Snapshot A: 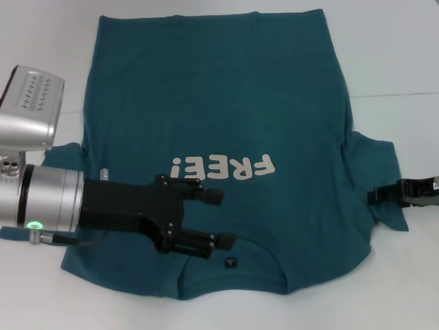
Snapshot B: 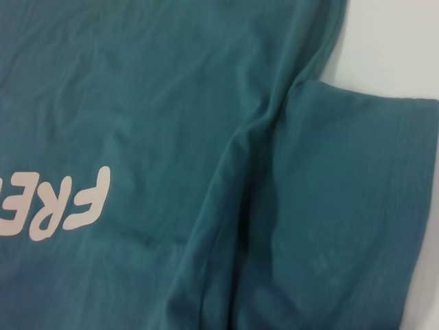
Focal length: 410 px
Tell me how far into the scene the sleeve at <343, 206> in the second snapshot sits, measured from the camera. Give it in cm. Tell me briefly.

That's 20.8 centimeters.

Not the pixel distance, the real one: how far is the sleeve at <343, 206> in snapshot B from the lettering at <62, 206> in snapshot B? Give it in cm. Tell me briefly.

Roughly 19.3 centimeters in a straight line.

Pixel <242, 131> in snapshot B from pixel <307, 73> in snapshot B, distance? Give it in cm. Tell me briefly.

Roughly 5.3 centimeters.

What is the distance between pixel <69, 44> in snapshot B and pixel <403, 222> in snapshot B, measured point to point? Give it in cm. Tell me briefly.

Close to 31.5 centimeters.

